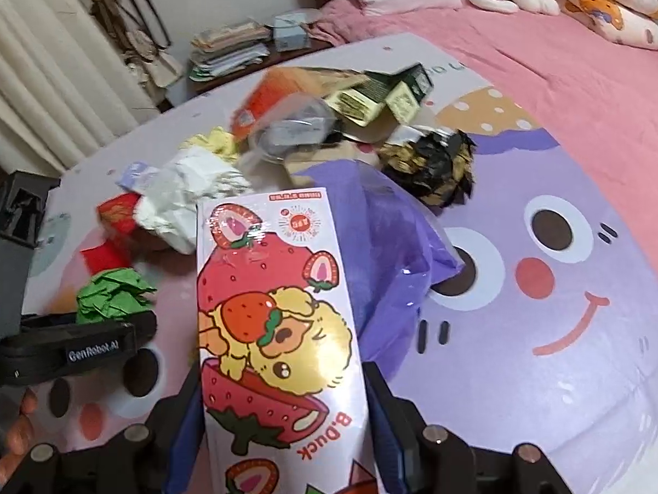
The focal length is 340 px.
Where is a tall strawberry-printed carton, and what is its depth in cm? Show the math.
Location: (279, 359)
Edges: (201, 393), (362, 373)
Size in pixels = √((362 − 201)² + (393 − 373)²) = 162 px
Actual size ≈ 5.2 cm
Distance = focal length × actual size ÷ size in pixels = 340 × 5.2 ÷ 162 = 10.9 cm
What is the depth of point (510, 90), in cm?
46.2
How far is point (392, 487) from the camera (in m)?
0.071
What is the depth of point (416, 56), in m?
0.363
